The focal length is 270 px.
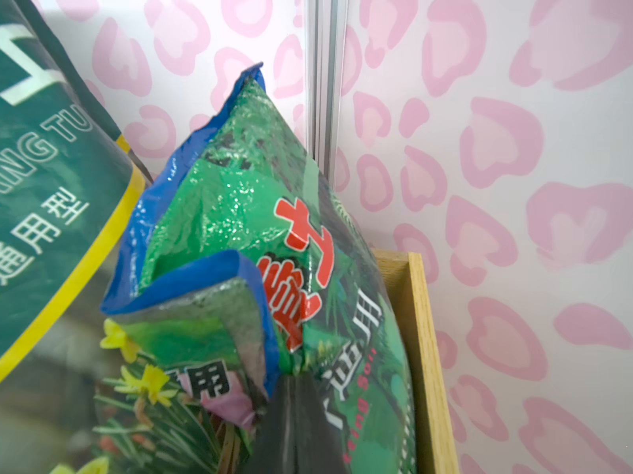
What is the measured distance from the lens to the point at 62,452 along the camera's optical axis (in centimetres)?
7.9

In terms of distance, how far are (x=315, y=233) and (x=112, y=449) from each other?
4.08 inches

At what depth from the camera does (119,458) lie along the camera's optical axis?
87 millimetres

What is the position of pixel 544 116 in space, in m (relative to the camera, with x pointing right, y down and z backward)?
(0.147, -0.073, -0.189)

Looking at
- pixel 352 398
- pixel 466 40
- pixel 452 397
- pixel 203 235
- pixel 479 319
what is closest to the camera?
pixel 203 235

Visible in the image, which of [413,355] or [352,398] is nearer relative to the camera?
[352,398]

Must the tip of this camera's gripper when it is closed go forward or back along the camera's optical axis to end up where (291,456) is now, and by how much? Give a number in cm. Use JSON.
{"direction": "back", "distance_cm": 3.3}

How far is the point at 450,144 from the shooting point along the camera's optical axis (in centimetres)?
24.9

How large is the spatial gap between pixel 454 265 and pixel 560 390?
4.52 inches

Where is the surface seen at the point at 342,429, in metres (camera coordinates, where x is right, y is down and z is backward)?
(0.009, 0.067, -0.101)

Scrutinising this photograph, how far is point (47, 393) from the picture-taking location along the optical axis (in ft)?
0.27

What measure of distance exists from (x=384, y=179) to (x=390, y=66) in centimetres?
11.1

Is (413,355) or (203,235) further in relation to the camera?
(413,355)

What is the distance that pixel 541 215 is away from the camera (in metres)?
0.21

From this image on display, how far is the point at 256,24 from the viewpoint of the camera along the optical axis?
1.011 feet

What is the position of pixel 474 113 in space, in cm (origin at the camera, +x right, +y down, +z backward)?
(12.3, -9.1, -22.5)

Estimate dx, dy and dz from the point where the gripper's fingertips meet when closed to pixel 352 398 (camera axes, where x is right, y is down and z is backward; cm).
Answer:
(2.3, 0.9, -1.3)

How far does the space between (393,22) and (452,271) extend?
0.23 metres

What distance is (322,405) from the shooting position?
76 mm

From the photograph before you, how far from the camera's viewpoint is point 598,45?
0.16 metres

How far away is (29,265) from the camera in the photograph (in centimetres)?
8.5

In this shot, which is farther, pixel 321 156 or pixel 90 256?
pixel 321 156

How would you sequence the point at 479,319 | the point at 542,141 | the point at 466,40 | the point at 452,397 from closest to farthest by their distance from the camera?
1. the point at 542,141
2. the point at 466,40
3. the point at 479,319
4. the point at 452,397

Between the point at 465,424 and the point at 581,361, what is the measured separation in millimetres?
174

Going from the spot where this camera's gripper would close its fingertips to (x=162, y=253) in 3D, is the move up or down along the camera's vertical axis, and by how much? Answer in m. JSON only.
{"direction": "up", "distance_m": 0.047}

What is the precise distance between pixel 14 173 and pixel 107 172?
0.03 m

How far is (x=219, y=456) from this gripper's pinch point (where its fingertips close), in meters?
0.06
